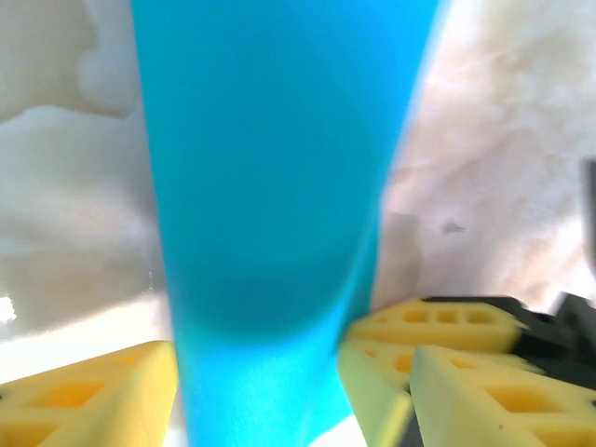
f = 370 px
From the camera, how far is the paper at pixel x=270, y=186 in cm? Use a full sentence.
Answer:
The camera sees the paper at pixel x=270, y=186 at a depth of 11.0cm.
How far is the surface at x=433, y=16 from where the picture was taken in cm? Use a full sentence.
Answer:
The distance between the lens and the surface at x=433, y=16 is 11.5cm.
how far is it the paper at pixel x=270, y=186 to the surface at x=436, y=426
Use cm. Use a full sentence.
Answer:
The estimated distance from the surface at x=436, y=426 to the paper at pixel x=270, y=186 is 7.4cm.
Tell me if the surface at x=504, y=106 is farther away than the surface at x=164, y=408. Yes or no?
Answer:
Yes.
What's the camera depth reading for the surface at x=436, y=426 in cm? Use a full sentence.
Answer:
Measured from the camera, the surface at x=436, y=426 is 7.9cm away.
